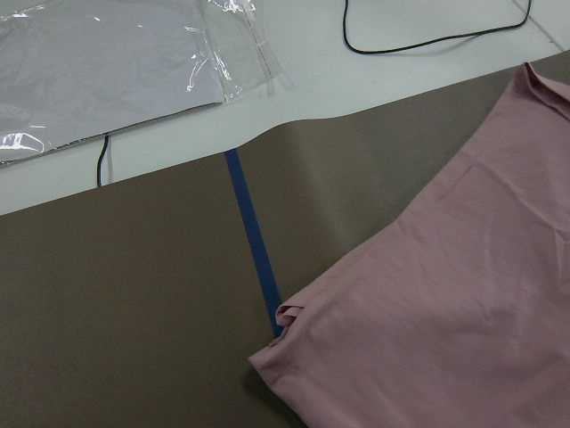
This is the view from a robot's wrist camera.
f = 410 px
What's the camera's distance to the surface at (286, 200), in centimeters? 30.1 cm
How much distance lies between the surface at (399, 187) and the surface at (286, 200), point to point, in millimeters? 82 mm
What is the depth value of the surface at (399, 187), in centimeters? 29.8 cm
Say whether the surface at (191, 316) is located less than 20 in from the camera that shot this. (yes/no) yes
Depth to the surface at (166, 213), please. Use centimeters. 30.6 cm
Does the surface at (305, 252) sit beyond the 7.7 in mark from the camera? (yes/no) yes
